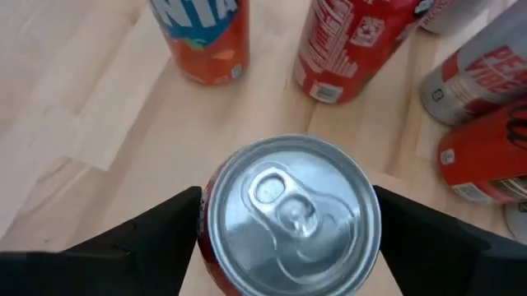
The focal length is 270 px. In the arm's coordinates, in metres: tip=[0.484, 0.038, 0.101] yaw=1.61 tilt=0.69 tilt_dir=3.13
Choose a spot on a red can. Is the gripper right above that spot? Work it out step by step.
Red can: at (293, 215)
Where the gripper would land: (287, 195)
Gap right in the picture ≈ -0.001 m
Gap up in the picture ≈ -0.010 m
Picture right, in the arm's axes = (cos(yaw), sin(yaw)) = (cos(1.61), sin(1.61)) = (-0.039, 0.999)
Picture up, in the arm's axes = (-sin(yaw), cos(yaw)) = (-0.999, -0.039)
Move = gap right · picture right + gap up · picture up = -0.001 · (-0.039, 0.999) + (-0.010) · (-0.999, -0.039) = (0.010, -0.001) m
Goal = tip + move = (0.484, 0.038) + (0.010, -0.001) = (0.494, 0.037) m
Length of the move = √(0.010² + (-0.001)²) = 0.010 m
Lined up (within 0.02 m)? 0.010 < 0.02, so yes
